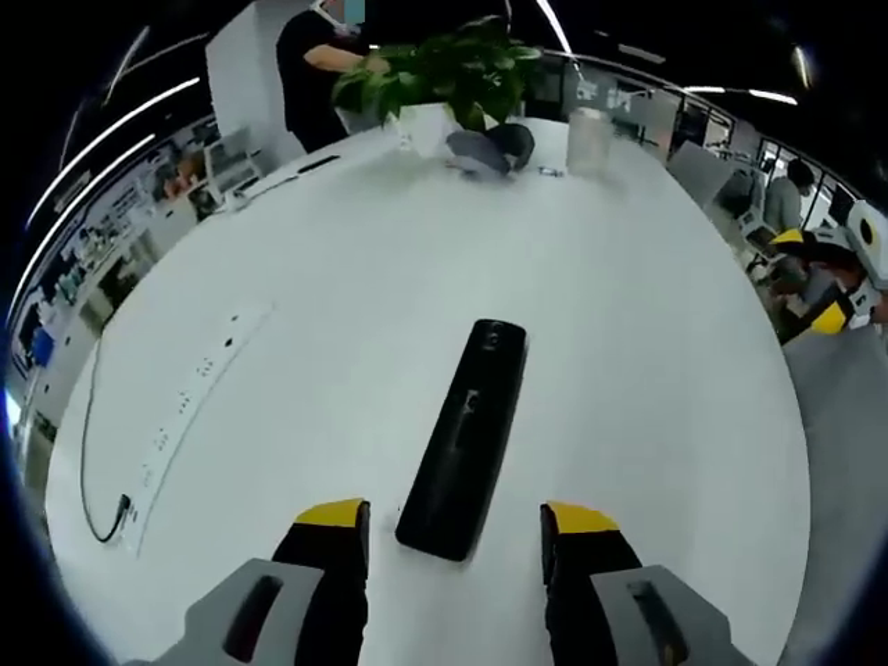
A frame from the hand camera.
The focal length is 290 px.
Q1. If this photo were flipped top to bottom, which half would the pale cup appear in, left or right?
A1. right

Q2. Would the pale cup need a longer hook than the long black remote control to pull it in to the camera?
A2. yes

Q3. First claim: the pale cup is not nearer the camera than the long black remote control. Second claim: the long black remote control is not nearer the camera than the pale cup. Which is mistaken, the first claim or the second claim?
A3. the second claim

